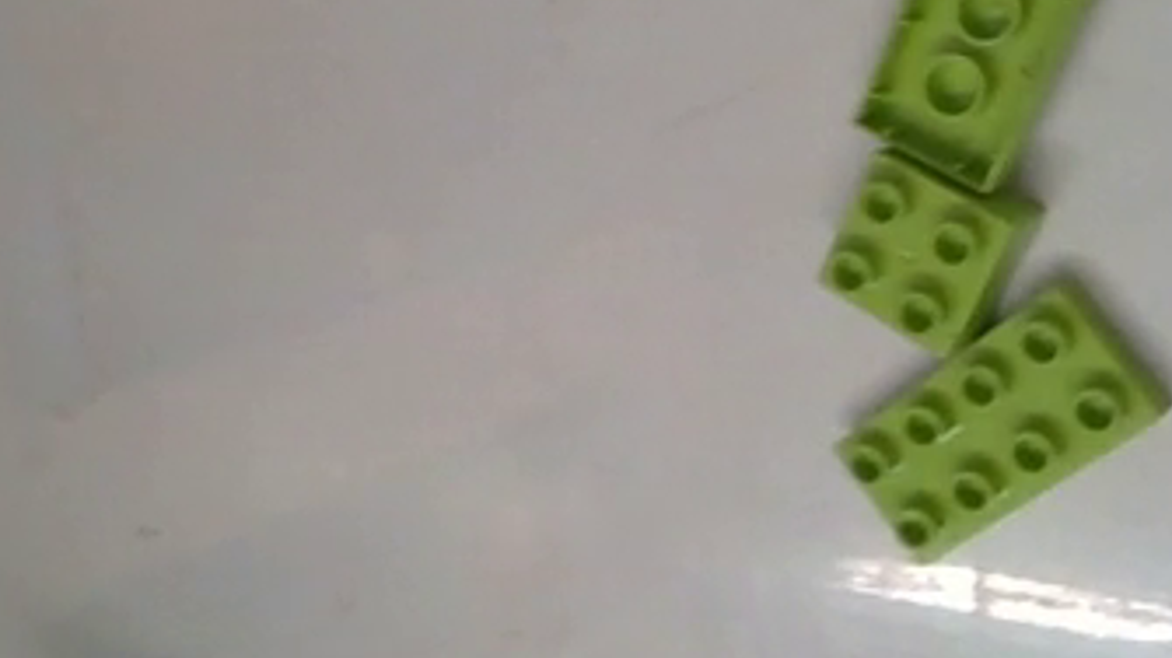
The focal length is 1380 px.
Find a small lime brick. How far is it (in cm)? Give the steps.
Pixel: (1047, 390)
Edge pixels: (955, 359), (1048, 486)
Apparent size = sqrt((1048 - 955)^2 + (486 - 359)^2) = 157 px
Physical size: about 3.0 cm
Depth = focal length * physical size / apparent size = 1380 * 3.0 / 157 = 26.4 cm
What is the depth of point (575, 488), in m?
0.364
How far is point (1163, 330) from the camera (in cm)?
26.3
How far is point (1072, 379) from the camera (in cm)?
26.7
